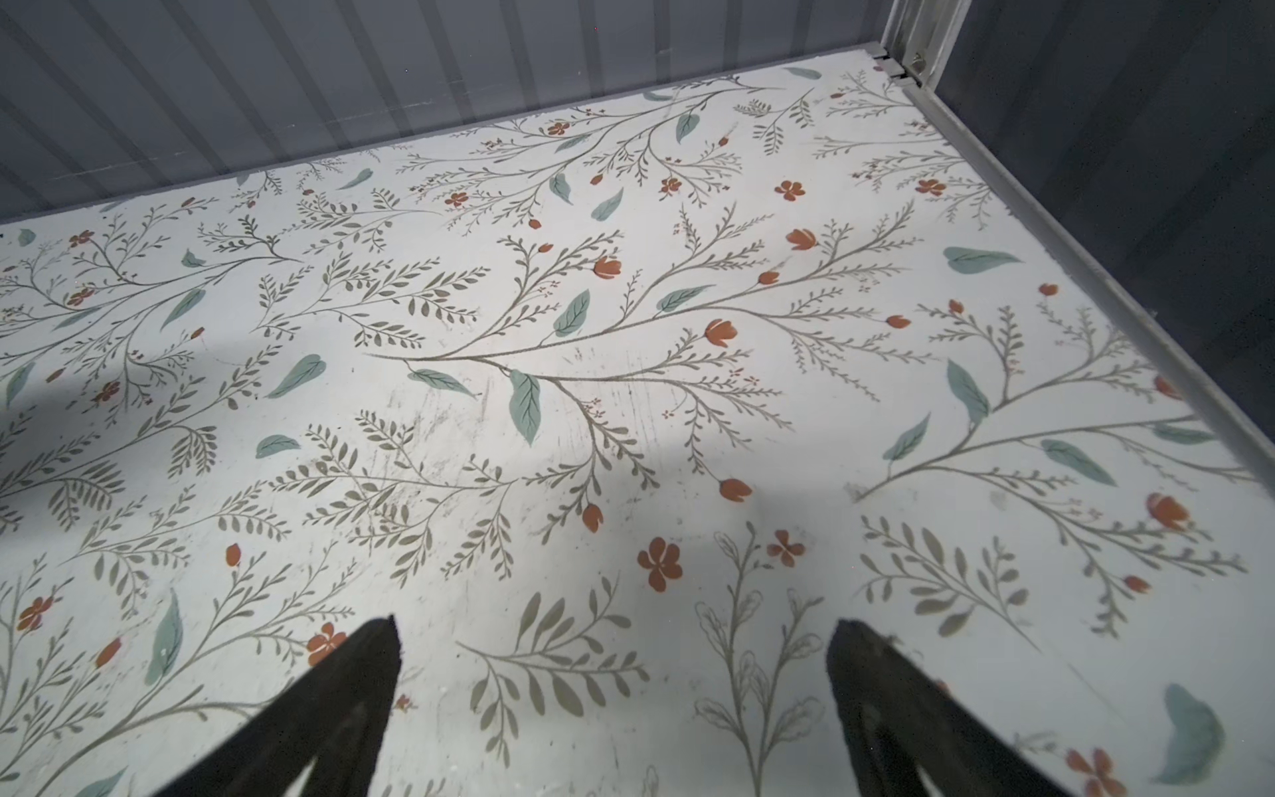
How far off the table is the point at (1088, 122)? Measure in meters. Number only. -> 0.019
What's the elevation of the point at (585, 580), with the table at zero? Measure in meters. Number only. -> 0.000
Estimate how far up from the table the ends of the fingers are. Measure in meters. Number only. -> 0.071
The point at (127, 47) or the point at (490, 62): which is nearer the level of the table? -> point at (490, 62)
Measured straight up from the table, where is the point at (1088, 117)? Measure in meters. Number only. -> 0.021
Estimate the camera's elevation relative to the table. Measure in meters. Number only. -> 0.178
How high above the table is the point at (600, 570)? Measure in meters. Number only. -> 0.000
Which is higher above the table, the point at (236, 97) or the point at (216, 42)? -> point at (216, 42)
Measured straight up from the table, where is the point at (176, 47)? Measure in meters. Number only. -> 0.065
